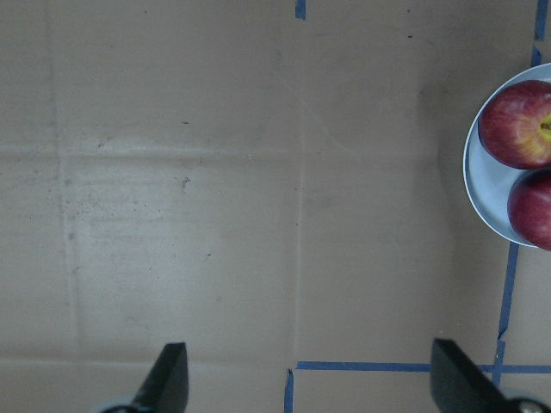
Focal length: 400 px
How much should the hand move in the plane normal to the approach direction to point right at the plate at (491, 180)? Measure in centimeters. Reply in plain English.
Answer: Shift 20.8 centimeters to the right and 6.2 centimeters up.
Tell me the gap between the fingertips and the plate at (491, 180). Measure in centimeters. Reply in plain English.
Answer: 33.5 centimeters away.
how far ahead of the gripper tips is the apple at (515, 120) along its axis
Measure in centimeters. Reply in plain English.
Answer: It's 19.0 centimeters.
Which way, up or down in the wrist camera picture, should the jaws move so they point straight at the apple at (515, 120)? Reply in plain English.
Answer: Needs to go up.
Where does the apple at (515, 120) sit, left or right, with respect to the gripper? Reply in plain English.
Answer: Easy: right.
